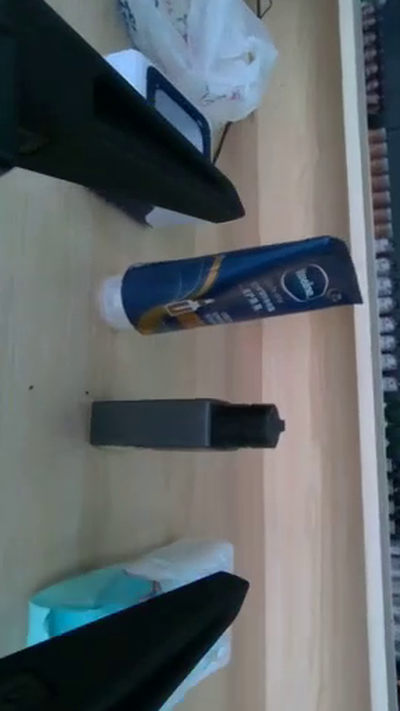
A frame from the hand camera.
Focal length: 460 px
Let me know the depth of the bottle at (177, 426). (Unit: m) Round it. roughly 0.34 m
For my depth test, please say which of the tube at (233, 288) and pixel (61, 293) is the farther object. pixel (61, 293)
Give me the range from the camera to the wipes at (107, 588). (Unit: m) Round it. roughly 0.33 m
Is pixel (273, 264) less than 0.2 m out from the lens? no
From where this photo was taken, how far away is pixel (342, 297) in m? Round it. roughly 0.32 m
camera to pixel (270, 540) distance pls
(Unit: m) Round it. roughly 0.68 m
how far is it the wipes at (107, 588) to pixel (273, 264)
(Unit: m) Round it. roughly 0.26 m
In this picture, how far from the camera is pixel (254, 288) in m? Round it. roughly 0.32 m
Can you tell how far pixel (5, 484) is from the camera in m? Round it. roughly 0.33 m
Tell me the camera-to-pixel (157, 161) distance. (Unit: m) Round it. roughly 0.09 m
